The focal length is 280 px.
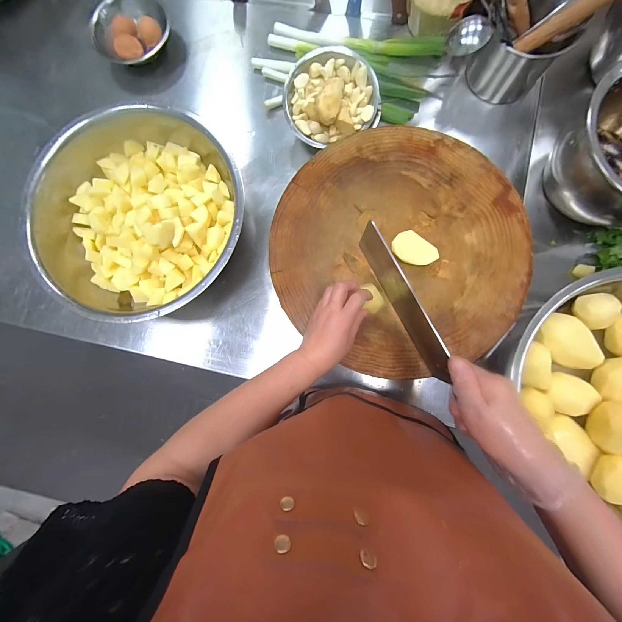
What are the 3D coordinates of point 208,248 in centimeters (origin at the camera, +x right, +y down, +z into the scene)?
(-19.7, -12.1, 53.0)

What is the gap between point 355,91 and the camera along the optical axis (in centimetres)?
49.9

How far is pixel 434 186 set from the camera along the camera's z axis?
17.83 inches

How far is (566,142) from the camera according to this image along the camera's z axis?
1.487 feet

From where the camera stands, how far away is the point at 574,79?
566 mm

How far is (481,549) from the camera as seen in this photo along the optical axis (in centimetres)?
16.7

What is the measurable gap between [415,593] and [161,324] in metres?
0.551

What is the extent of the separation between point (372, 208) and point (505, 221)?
0.213 metres

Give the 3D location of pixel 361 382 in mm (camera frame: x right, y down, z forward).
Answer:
(97, 137, 530)

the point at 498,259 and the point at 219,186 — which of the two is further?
the point at 219,186

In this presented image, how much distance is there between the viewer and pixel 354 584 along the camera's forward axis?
13.9 cm

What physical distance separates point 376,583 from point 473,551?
2.66 inches

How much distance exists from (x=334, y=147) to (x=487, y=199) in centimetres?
26.7

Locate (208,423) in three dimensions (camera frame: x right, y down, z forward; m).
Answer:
(-0.112, 0.123, 0.301)

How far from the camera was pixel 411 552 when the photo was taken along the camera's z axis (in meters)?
0.157

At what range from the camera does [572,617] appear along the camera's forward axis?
14.6 cm

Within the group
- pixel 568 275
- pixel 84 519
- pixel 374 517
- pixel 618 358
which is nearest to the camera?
pixel 374 517

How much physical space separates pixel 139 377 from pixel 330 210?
1664 mm

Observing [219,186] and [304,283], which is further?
[219,186]

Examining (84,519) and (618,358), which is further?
(618,358)

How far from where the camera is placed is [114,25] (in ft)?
1.929

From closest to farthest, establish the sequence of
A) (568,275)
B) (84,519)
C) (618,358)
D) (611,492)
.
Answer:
(84,519) → (611,492) → (618,358) → (568,275)

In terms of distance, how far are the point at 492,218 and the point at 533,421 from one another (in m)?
0.317
